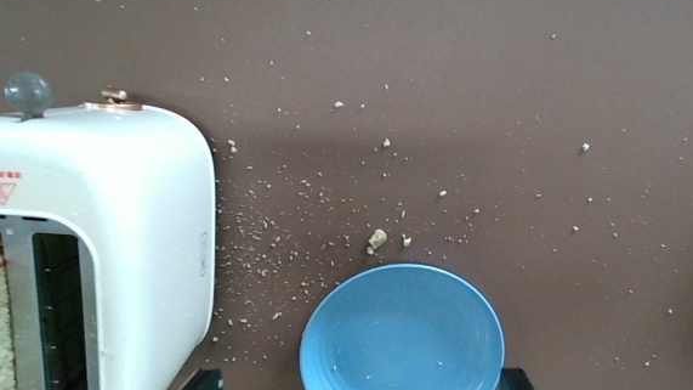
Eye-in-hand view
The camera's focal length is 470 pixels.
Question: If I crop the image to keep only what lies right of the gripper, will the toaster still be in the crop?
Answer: no

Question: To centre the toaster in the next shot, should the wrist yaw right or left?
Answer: left

